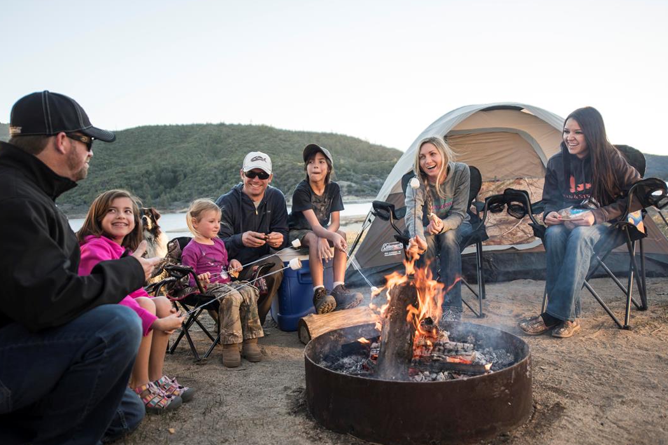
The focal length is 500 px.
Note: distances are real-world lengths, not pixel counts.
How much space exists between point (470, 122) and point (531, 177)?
1.02 m

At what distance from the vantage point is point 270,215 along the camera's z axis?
4416mm

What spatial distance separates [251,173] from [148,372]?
1.92 meters

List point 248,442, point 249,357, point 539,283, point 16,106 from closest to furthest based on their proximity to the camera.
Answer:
point 16,106 → point 248,442 → point 249,357 → point 539,283

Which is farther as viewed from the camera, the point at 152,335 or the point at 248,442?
the point at 152,335

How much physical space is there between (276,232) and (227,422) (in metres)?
1.96

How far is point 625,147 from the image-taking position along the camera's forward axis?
163 inches

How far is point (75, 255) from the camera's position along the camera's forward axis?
1966 mm

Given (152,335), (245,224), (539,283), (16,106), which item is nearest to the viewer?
(16,106)

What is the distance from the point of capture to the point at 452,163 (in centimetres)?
438

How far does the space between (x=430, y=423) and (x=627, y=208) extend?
95.7 inches

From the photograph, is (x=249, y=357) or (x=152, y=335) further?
(x=249, y=357)

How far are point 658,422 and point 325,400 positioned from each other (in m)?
1.50

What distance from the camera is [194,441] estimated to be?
2.34 metres

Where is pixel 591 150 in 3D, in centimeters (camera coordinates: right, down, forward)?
(194, -54, 372)

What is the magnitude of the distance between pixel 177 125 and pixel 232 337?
5148 centimetres

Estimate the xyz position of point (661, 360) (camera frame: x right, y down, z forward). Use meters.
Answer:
(1.98, 0.83, 2.97)

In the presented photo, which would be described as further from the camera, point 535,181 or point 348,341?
point 535,181

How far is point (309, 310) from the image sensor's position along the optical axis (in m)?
4.38

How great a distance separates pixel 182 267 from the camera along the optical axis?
10.5 feet

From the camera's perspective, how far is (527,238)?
228 inches

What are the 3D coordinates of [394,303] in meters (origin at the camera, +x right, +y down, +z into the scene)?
(0.31, 0.42, 2.57)

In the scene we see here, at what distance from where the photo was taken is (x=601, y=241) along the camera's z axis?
377 centimetres
